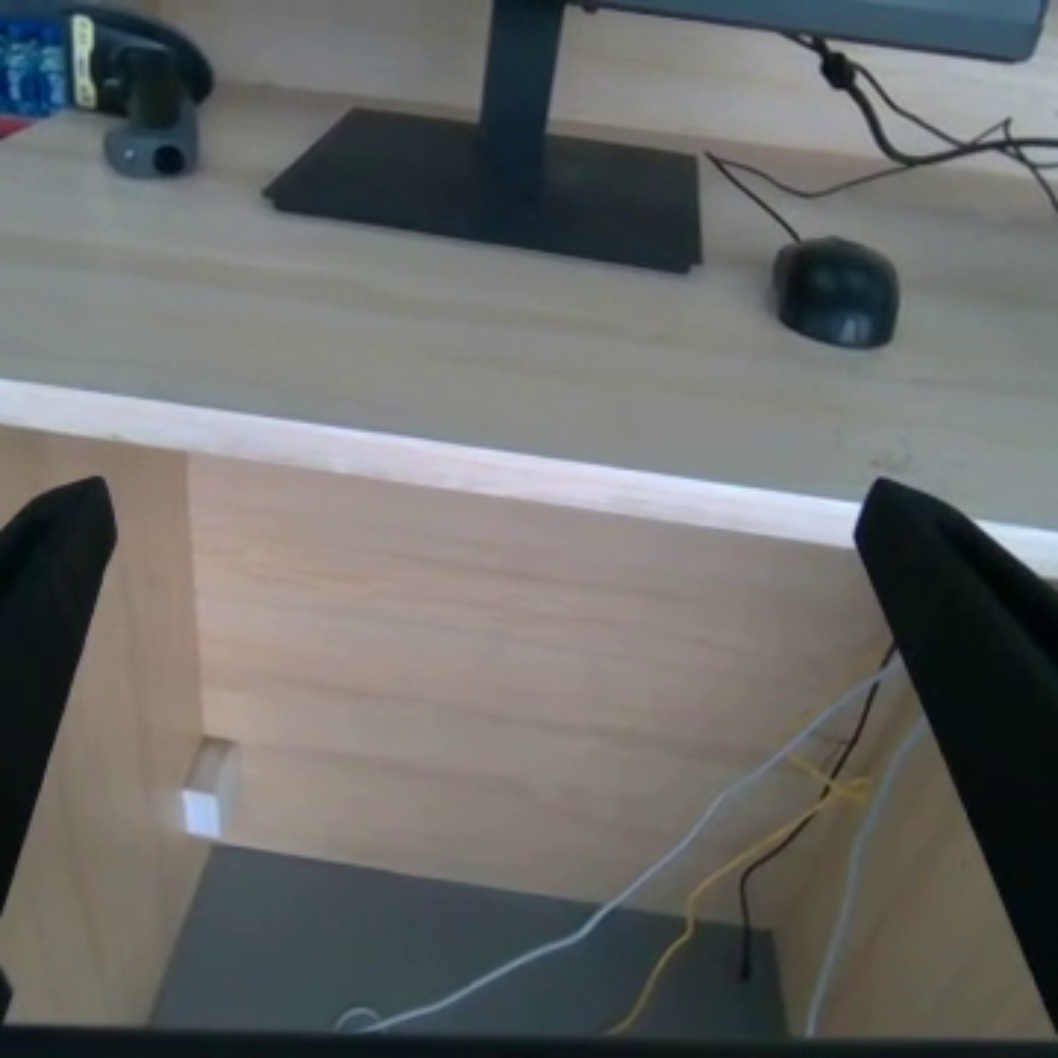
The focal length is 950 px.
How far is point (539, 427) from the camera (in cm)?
33.4
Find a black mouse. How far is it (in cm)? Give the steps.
Pixel: (839, 277)
Endpoints: (774, 293), (897, 293)
Apparent size = 897 − 774 = 123 px
Real size ≈ 5.2 cm
Distance = focal length × real size ÷ apparent size = 950 × 5.2 ÷ 123 = 40.2 cm
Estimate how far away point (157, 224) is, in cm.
46.4
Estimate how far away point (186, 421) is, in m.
0.326
